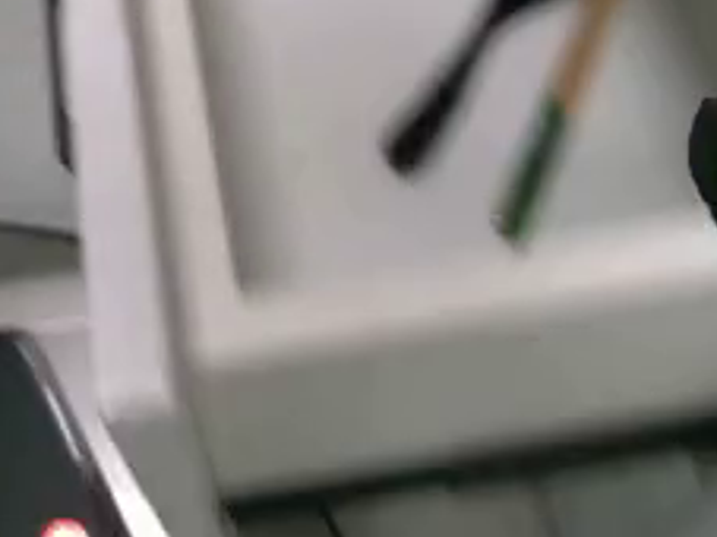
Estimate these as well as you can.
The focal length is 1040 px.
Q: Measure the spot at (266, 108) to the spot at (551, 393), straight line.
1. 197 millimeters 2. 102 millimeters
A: 1
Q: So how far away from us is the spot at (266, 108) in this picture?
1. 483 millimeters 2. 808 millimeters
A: 1
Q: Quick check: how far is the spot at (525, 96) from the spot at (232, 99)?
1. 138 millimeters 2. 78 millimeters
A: 1
